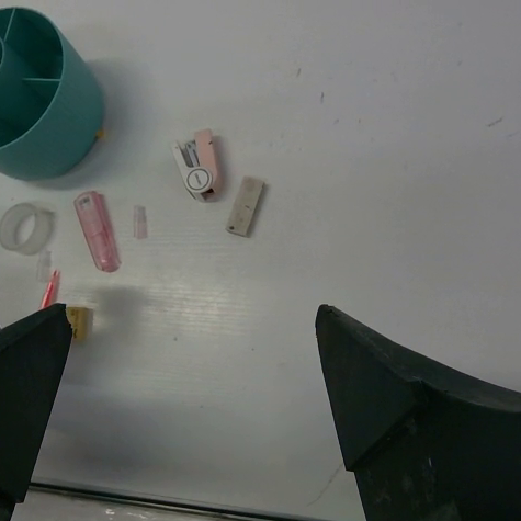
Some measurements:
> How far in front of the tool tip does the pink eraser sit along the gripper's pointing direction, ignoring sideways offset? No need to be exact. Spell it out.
twenty-one centimetres
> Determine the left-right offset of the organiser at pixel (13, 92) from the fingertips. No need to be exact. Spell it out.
left: seventeen centimetres
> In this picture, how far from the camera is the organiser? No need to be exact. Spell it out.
thirty-eight centimetres
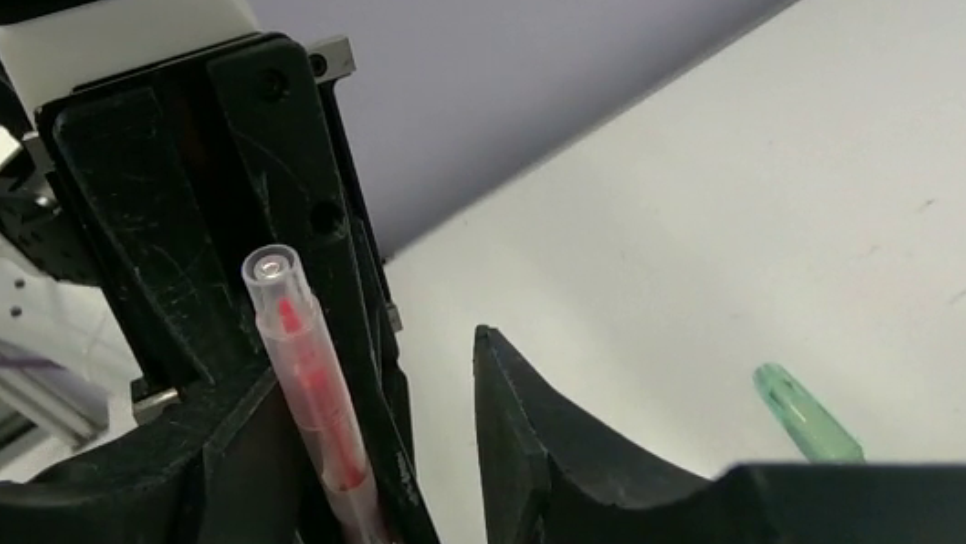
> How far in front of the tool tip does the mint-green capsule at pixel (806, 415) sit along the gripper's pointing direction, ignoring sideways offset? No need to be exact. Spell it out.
thirteen centimetres
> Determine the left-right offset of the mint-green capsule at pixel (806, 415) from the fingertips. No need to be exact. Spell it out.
right: twenty-four centimetres
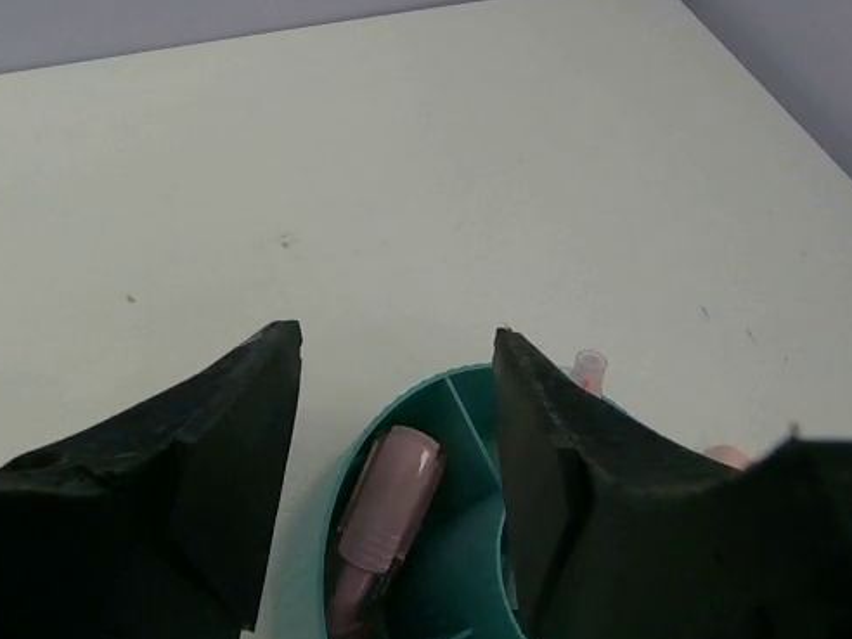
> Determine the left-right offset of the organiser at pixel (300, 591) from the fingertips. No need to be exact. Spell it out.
left: three centimetres
